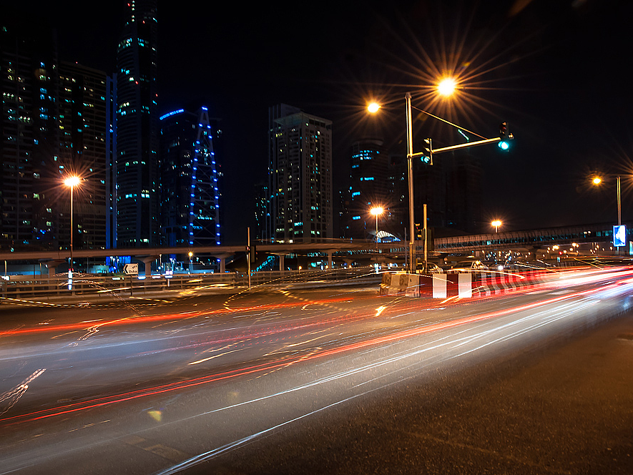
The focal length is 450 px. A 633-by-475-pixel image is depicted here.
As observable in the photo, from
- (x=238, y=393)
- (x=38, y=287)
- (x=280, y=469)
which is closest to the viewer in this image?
(x=280, y=469)

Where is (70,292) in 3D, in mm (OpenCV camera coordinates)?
(-14220, 3175, 25659)

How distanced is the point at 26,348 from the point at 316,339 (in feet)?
21.9

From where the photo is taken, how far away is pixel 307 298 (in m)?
22.9

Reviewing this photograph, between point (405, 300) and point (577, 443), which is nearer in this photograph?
point (577, 443)

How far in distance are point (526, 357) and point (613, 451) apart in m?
4.38

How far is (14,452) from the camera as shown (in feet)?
14.9

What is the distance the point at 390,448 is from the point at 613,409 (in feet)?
10.6

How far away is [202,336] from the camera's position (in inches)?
452

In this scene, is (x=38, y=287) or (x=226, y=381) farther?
(x=38, y=287)

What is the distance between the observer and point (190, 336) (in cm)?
1152

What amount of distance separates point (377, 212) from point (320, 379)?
4603 cm

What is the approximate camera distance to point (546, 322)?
13203mm

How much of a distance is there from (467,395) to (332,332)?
571 centimetres

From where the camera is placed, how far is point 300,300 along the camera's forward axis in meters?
22.1

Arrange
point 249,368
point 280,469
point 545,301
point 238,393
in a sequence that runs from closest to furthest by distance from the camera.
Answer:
point 280,469, point 238,393, point 249,368, point 545,301

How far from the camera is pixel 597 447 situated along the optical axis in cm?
463

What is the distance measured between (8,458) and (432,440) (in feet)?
14.1

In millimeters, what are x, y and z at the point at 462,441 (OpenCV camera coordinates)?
(1530, 2140, 4776)

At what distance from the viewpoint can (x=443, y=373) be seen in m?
7.61

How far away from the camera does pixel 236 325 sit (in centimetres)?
1335

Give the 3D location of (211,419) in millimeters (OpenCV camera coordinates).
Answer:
(-1277, 2210, 5431)

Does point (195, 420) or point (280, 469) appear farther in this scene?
point (195, 420)
